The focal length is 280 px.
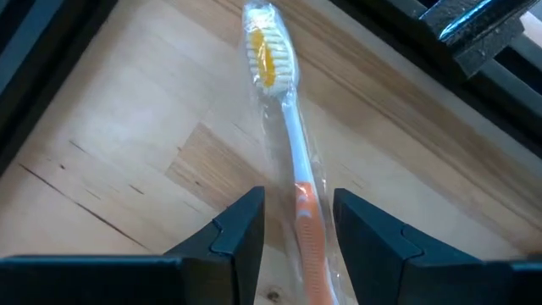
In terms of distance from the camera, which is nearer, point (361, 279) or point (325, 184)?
point (361, 279)

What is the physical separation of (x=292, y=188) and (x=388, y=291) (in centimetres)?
5.1

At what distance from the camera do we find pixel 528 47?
0.304ft

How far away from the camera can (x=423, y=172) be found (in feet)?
0.36

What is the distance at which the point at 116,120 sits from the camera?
0.10 meters

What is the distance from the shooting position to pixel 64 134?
0.333 ft

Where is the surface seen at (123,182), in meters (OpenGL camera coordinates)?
(-0.057, -0.011, -0.104)

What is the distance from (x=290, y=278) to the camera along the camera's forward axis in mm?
110

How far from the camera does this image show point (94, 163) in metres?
0.10

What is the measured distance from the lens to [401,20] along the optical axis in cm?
9.3

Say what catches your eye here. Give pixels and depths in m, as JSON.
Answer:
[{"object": "toothbrush", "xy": [295, 161], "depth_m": 0.102}]

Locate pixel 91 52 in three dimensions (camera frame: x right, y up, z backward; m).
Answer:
(-0.067, 0.038, -0.100)

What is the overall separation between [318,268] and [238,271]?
0.05 metres

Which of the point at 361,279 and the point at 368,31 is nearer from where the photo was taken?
the point at 361,279

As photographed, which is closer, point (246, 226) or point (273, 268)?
point (246, 226)

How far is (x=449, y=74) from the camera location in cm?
9.1
